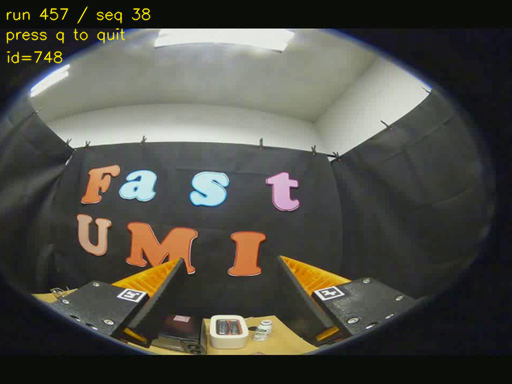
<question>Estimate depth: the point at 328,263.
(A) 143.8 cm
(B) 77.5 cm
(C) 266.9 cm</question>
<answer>(B) 77.5 cm</answer>
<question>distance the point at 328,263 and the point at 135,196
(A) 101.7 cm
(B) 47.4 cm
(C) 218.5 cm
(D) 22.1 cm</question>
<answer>(A) 101.7 cm</answer>
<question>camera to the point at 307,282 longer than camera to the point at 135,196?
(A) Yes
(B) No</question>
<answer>(B) No</answer>
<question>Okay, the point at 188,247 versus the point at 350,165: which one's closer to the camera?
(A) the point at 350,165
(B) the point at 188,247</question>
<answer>(B) the point at 188,247</answer>
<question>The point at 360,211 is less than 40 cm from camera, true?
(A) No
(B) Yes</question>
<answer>(A) No</answer>
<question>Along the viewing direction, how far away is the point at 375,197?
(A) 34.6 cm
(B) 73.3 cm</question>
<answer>(B) 73.3 cm</answer>
